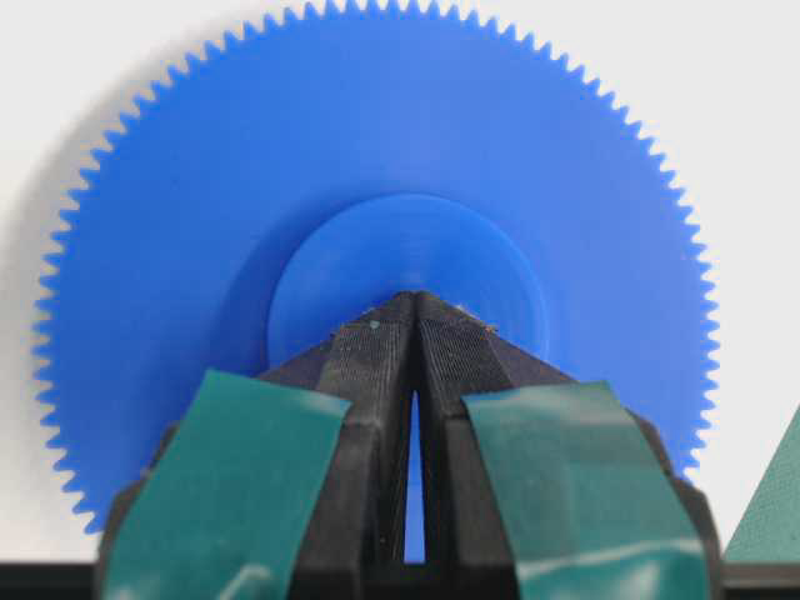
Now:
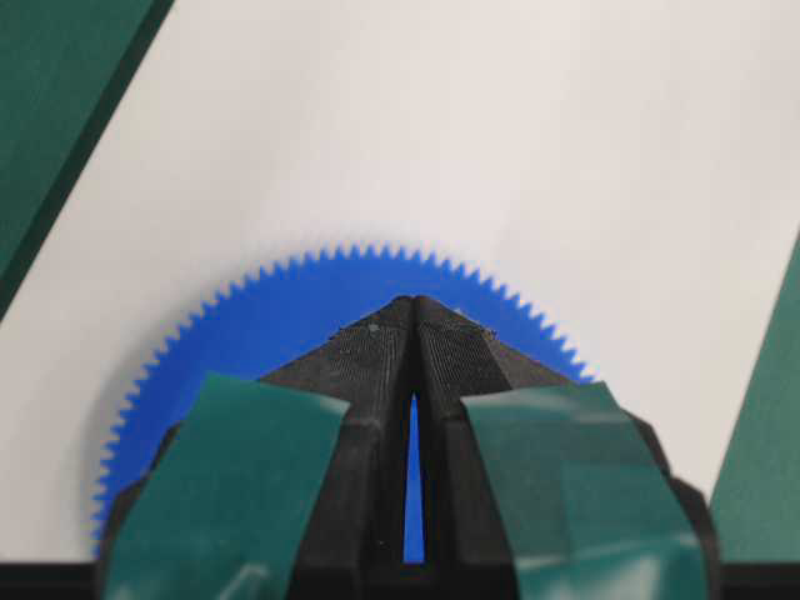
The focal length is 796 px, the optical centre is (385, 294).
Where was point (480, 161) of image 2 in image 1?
out of view
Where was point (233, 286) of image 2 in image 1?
[268, 19]
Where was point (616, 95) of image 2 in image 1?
out of view
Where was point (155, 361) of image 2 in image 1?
[143, 107]
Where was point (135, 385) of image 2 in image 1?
[111, 136]
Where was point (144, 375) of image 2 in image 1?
[125, 124]
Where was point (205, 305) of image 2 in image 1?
[225, 39]
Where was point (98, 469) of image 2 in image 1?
[46, 242]
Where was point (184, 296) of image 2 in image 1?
[196, 21]
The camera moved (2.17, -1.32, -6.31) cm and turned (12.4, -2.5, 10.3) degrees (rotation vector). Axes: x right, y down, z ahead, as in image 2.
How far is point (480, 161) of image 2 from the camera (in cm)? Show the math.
Match in image 1: out of view, so can't triangulate
Depth by eye ≈ 24.7 cm
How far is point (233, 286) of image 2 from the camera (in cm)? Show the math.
Match in image 1: (268, 19)
Lens distortion: small
Corrected for the turn = (268, 19) rotated by (-12.4, 2.5, -10.3) degrees = (278, 222)
Disparity in y = 222 - 286 = -64 px
Pixels from centre = 222 - 294 = -72 px
Depth = (focal length × move down - pixels from centre × move ahead) / disparity = (796 × (-1.32) - (-72) × (-6.31)) / (-64) = (-1050.72 - 454.32) / (-64) = -1505.04 / (-64) = 23.5 cm
